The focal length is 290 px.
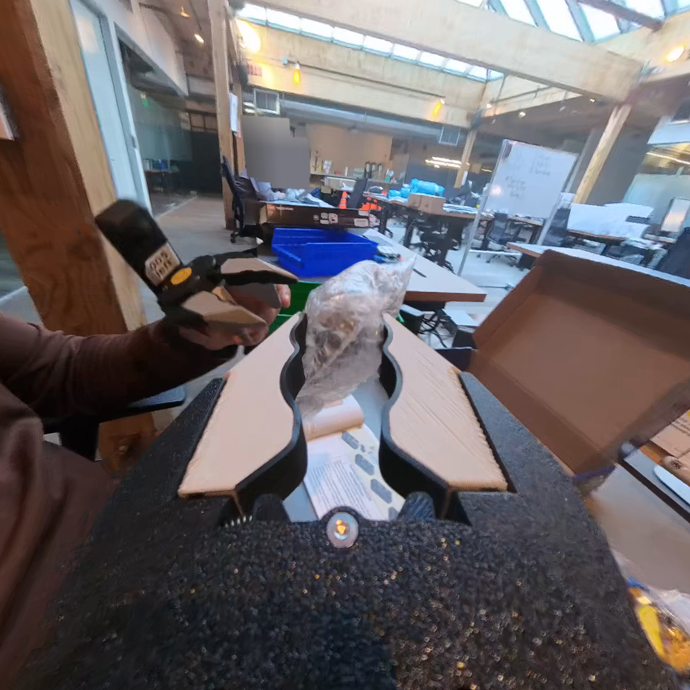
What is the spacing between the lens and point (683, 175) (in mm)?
4849

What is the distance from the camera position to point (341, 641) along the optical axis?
0.04 m

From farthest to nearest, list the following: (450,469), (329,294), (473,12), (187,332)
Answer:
(473,12) > (187,332) > (329,294) > (450,469)

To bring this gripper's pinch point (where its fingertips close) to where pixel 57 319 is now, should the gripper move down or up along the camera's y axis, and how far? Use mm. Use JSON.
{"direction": "up", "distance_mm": 52}

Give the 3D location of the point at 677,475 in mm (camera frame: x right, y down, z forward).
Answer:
(457, 180, 399)

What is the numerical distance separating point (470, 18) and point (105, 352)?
634.3 centimetres

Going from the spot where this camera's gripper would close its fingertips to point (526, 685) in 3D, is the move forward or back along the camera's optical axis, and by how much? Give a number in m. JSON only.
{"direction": "back", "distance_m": 0.116}

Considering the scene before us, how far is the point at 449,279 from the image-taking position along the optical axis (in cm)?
109.6

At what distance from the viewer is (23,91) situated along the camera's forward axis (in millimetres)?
537

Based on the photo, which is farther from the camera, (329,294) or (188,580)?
(329,294)

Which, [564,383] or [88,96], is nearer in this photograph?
[564,383]

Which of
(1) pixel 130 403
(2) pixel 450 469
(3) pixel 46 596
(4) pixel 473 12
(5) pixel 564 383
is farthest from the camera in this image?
(4) pixel 473 12

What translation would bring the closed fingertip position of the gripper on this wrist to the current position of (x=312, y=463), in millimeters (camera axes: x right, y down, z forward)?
(-46, 182, 260)

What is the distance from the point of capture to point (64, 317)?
0.75 m

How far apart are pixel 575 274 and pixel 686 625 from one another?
19.38 inches

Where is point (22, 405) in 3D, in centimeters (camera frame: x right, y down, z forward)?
(-36.4, 6.9, 32.7)

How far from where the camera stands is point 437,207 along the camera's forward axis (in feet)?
10.26

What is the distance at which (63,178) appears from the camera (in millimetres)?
615

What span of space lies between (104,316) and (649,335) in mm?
1152

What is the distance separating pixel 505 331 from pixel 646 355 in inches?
8.78

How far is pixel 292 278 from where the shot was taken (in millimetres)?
269

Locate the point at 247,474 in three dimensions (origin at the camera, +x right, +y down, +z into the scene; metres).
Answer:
(-0.022, 0.029, 0.064)

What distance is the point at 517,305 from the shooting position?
0.62 m

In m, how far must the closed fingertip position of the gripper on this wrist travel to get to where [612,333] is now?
0.54

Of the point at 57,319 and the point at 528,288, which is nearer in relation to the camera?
the point at 528,288

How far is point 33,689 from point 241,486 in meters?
0.03

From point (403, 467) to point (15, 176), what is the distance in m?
0.94
